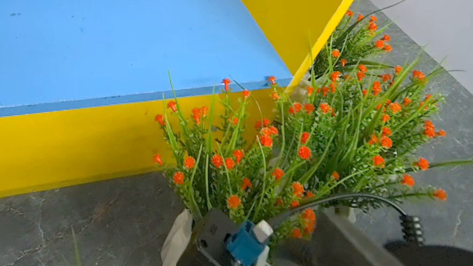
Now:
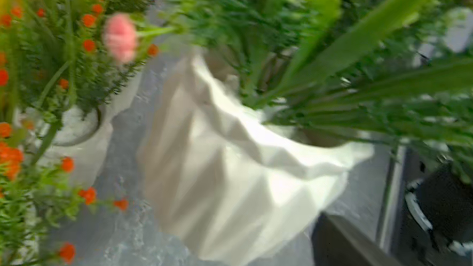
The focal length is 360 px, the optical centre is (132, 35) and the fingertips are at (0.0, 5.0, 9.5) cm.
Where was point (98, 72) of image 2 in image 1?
[372, 184]
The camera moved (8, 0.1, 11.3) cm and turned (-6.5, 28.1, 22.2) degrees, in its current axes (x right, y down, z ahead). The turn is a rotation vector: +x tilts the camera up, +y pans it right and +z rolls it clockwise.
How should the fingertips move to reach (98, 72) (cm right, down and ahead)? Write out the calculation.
Same point in image 1: (372, 184)
Lens distortion: small
Without the rotation = (372, 184) rotated by (6.5, -28.1, -22.2) degrees = (190, 66)
Shift in x = 190 - 98 = 92 px
Pixels from centre = 190 - 132 = 58 px
Depth = (focal length * move right - pixels from centre * move ahead) / shift = (360 * 8 - 58 * 11.3) / 92 = (2880 - 655.4) / 92 = 2224.6 / 92 = 24.2 cm
Right of the camera = (x - centre x) * depth / focal length = (98 - 132) * 24.2 / 360 = -2.3 cm
Down from the camera = (y - centre y) * depth / focal length = (72 - 35) * 24.2 / 360 = 2.5 cm
From the fingertips = (right, down, depth) - fingertips = (-2.3, 2.5, 24.2) - (0.0, 5.0, 9.5) = (-2.3, -2.5, 14.7) cm
Between the fingers? no
